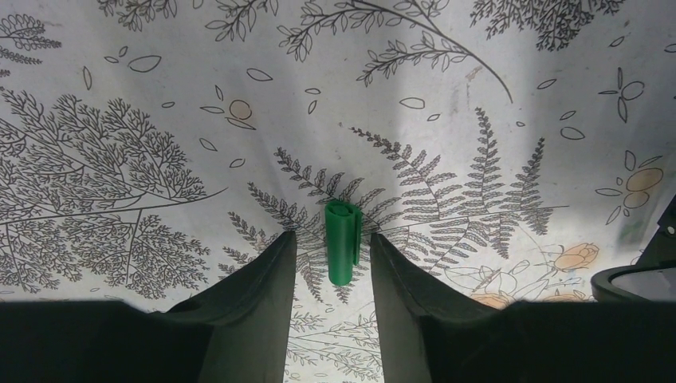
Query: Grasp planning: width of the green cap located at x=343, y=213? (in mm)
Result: 14 mm
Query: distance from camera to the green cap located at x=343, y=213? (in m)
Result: 0.136 m
